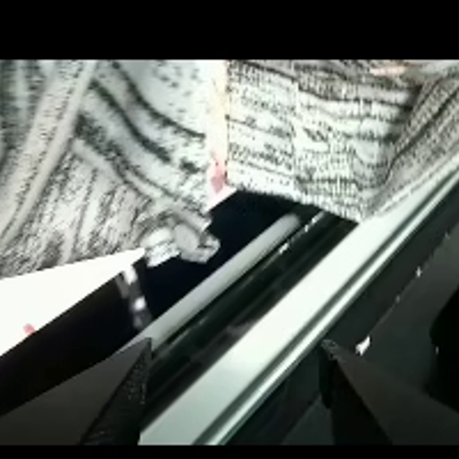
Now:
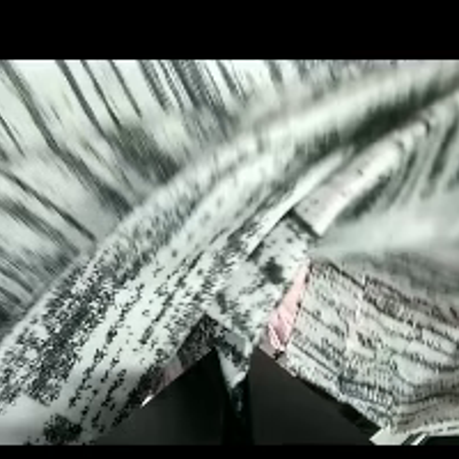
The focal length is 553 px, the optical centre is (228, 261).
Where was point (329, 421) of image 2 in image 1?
on the gripper
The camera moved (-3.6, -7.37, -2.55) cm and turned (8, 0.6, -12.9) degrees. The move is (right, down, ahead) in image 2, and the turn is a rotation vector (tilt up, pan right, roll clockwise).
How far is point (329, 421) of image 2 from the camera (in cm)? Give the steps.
Match in image 1: it moves with the camera, so can't triangulate
Estimated depth ≈ 11.1 cm
